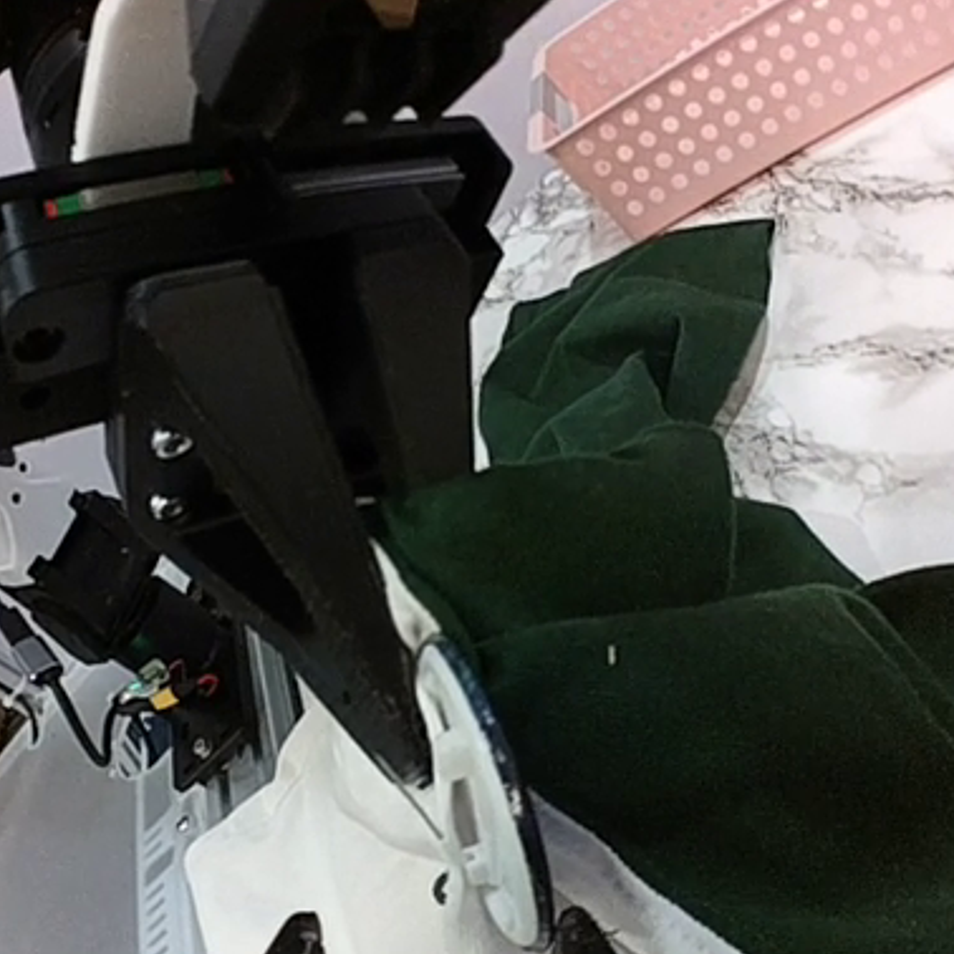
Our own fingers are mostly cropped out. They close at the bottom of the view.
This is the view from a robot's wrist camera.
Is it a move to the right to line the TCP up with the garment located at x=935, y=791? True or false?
True.

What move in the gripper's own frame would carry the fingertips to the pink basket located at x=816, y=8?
Right 193 mm, then up 164 mm, then forward 352 mm.

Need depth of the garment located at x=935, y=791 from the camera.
140 mm.

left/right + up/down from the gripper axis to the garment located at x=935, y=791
Right 97 mm, then down 22 mm.

